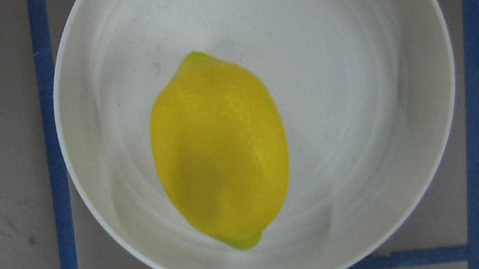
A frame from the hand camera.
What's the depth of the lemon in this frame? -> Roughly 18.3 cm.
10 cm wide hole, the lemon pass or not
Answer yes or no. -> yes
